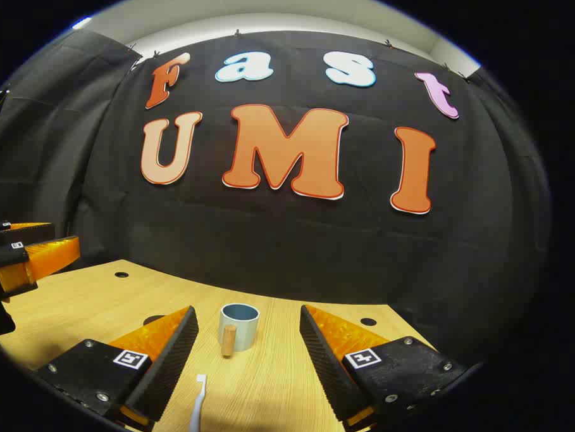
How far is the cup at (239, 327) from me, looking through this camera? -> 31.1cm
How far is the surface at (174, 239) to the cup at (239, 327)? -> 48.2cm
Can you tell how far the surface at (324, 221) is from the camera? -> 59.5cm
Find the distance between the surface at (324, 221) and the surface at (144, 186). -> 67.1cm
